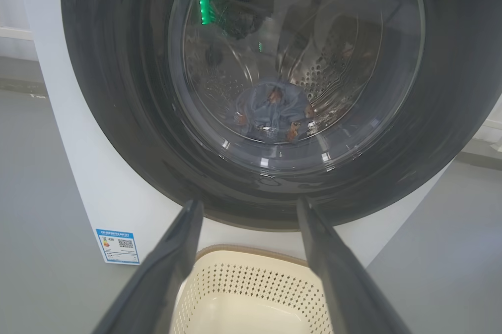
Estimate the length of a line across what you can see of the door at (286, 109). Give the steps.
Physical size ≈ 46.7 cm
Endpoints: (90, 109), (491, 109)
Size in pixels = 491 - 90 = 401 px
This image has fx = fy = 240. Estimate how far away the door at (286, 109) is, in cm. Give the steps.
Depth = focal length * physical size / size in pixels = 240 * 46.7 / 401 = 28.0 cm
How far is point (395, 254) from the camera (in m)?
0.674
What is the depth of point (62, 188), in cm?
64.4
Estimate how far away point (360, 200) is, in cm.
36.5
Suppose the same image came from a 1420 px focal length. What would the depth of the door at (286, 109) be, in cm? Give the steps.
Depth = focal length * physical size / size in pixels = 1420 * 46.7 / 401 = 165.4 cm
